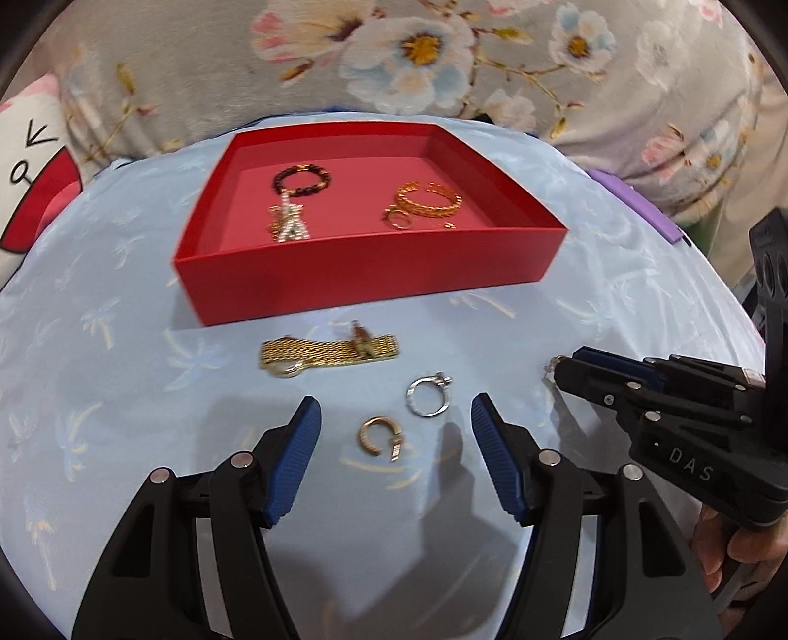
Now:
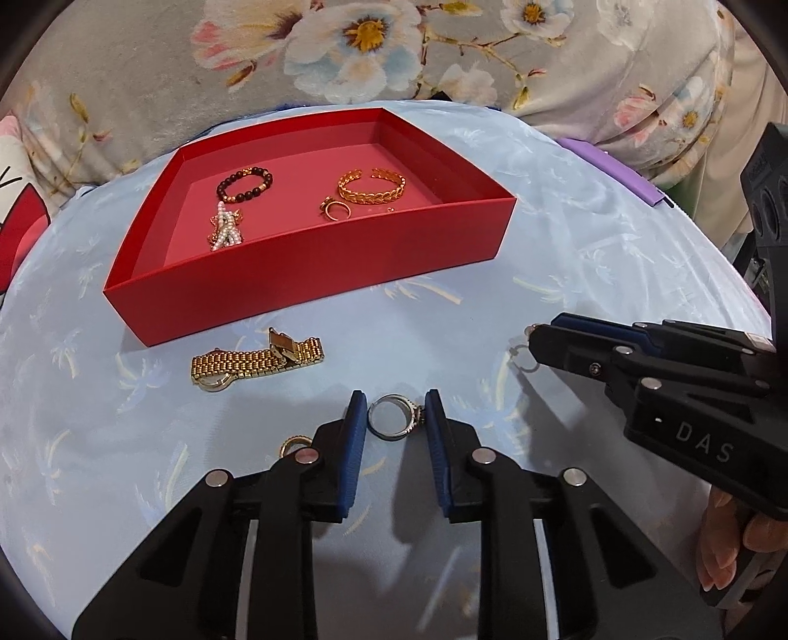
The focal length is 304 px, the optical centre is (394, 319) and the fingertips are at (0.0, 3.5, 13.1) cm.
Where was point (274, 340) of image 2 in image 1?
[357, 333]
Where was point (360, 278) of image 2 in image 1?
[419, 286]
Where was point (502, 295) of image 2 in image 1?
[546, 314]
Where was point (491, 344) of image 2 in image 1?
[538, 357]
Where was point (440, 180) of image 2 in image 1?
[492, 202]
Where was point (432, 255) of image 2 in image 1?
[485, 272]
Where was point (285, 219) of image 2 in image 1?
[347, 220]
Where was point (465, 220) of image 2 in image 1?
[519, 244]
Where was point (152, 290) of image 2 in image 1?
[219, 269]
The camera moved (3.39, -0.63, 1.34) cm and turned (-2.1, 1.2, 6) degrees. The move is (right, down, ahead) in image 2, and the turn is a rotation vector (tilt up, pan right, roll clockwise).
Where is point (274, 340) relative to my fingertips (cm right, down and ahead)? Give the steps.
Match in image 1: (357, 333)
Lens distortion: too large to triangulate
Depth by eye ≈ 12.9 cm
Right of the camera ≈ -5.4 cm
Down from the camera ≈ 0.9 cm
From the fingertips = (right, down, depth) − fingertips = (-5.4, 0.9, 12.9) − (0.0, 3.5, 13.1) = (-5.4, -2.6, -0.2) cm
Between the fingers? no
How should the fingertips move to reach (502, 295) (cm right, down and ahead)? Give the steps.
Match in image 1: (546, 314)
Lens distortion: too large to triangulate
Depth by eye ≈ 18.1 cm
Right of the camera ≈ 6.8 cm
Down from the camera ≈ -1.5 cm
From the fingertips = (right, down, depth) − fingertips = (6.8, -1.5, 18.1) − (0.0, 3.5, 13.1) = (6.8, -5.0, 5.0) cm
Between the fingers? no
